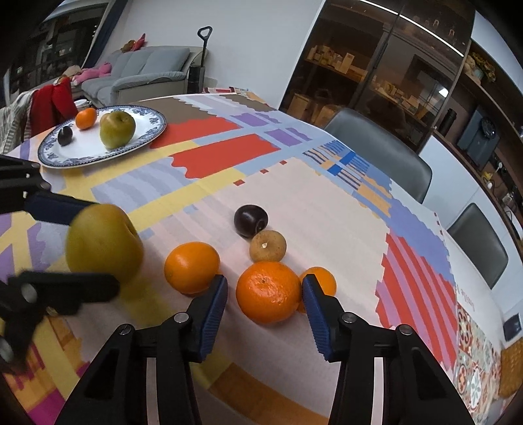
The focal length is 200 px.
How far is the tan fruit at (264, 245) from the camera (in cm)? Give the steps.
True size ≈ 2.7 cm
Edge pixels: (249, 246), (286, 245)
Apparent size = √((286 − 249)² + (246 − 245)²) = 37 px
Distance from the camera = focal length × true size ÷ apparent size = 200 × 2.7 ÷ 37 = 14.6 cm
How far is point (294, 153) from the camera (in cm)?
32.6
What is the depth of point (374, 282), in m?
0.18
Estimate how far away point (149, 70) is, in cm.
150.9
